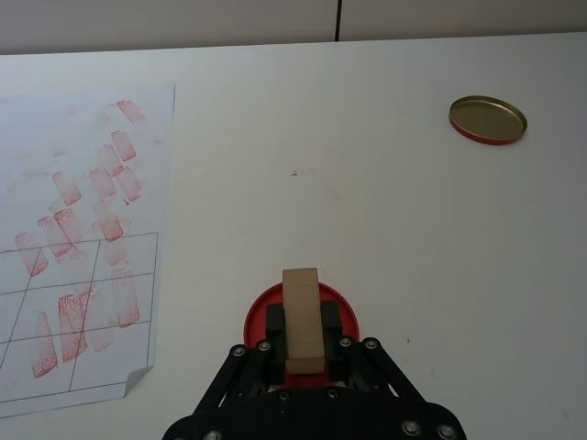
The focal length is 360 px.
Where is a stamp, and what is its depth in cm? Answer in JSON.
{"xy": [303, 313], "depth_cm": 16.6}
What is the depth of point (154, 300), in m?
0.231
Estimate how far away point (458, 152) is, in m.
0.311
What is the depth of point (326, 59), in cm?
38.5
